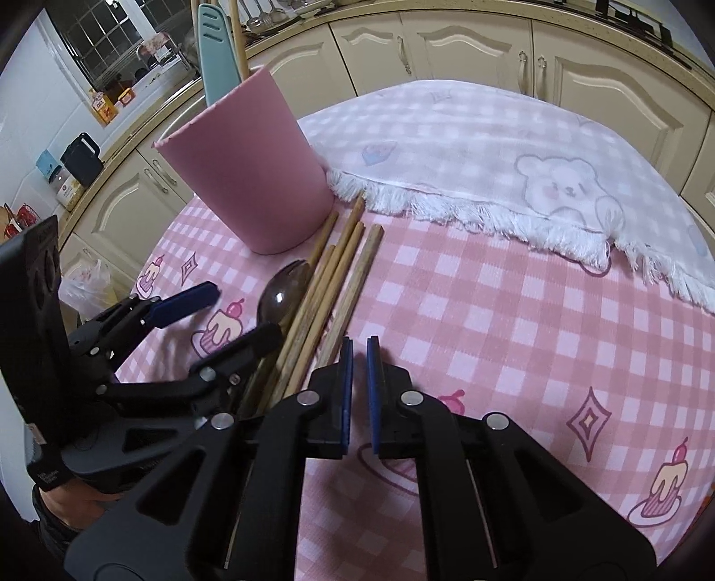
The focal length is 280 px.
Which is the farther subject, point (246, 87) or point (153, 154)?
point (153, 154)

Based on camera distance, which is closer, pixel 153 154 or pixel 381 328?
pixel 381 328

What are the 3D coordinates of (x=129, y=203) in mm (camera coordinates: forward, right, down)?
(745, -870, -271)

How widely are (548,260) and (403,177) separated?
11.0 cm

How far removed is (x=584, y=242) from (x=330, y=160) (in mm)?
197

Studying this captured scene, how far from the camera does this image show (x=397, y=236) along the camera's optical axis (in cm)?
16.3

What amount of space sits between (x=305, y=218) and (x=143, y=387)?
139 millimetres

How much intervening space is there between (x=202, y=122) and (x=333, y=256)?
0.350 ft

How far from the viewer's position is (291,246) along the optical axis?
18.5cm

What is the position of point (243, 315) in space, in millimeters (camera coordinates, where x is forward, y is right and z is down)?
(170, -77, 27)

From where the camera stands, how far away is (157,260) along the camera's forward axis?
249 mm

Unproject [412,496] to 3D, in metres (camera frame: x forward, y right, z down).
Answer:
(0.091, 0.023, 0.097)

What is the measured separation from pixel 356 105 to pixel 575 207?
0.247m

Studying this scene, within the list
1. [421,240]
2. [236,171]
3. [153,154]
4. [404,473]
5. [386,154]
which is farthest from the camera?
[153,154]

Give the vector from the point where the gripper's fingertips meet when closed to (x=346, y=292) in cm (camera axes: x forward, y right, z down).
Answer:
(2.1, -0.8, -2.7)

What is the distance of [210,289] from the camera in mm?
177

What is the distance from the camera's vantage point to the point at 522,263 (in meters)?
0.129

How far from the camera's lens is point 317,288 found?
0.158 meters

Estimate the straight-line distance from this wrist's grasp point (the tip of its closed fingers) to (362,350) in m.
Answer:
0.006

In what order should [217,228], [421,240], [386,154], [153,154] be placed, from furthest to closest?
1. [153,154]
2. [217,228]
3. [386,154]
4. [421,240]

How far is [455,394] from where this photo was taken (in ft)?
0.362

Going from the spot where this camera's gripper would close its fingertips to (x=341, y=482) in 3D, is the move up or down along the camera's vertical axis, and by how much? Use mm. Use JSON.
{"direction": "down", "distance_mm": 61}

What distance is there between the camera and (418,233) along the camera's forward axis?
0.523 ft

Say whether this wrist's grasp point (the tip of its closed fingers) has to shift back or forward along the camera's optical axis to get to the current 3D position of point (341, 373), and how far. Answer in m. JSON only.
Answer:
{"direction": "back", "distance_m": 0.034}

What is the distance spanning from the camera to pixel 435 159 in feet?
0.598

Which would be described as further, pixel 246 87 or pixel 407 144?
pixel 407 144

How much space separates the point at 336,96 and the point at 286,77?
0.828ft
